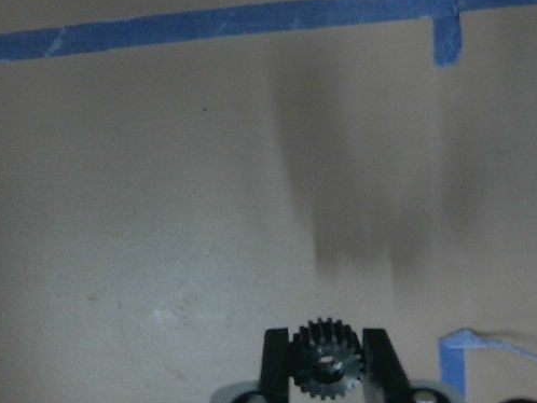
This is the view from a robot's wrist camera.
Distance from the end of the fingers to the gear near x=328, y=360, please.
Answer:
10 millimetres
